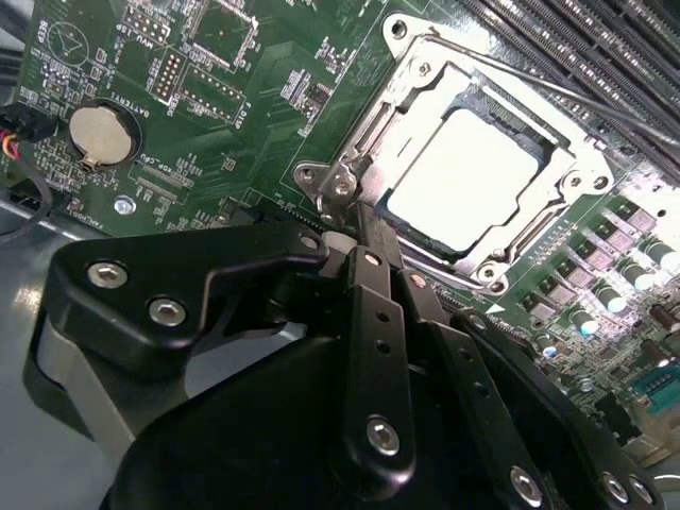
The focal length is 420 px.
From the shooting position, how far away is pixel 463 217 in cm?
15.7

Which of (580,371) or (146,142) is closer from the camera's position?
(146,142)

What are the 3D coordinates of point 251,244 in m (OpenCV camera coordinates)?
(-0.020, -0.002, 0.098)

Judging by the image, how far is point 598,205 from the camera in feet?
0.537

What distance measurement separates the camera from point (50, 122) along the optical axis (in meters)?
0.141

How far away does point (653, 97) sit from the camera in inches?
5.54

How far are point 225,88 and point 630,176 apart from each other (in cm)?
15.2

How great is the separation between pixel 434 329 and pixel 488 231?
0.249 ft

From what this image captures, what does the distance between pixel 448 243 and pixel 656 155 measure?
79 mm

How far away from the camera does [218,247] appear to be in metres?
0.092

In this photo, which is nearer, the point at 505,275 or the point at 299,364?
the point at 299,364

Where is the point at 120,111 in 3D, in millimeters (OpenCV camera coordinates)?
(-73, -48, 141)

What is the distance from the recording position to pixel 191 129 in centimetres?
14.6

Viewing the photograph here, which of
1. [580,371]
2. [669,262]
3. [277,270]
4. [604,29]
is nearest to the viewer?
[277,270]

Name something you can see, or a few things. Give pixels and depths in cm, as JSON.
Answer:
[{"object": "cpu", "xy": [462, 179], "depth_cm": 14.9}, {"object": "round coin battery", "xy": [98, 136], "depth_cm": 14.1}]

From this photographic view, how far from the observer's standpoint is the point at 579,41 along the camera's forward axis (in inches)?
5.14

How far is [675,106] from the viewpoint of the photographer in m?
0.143

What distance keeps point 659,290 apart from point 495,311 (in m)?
0.073
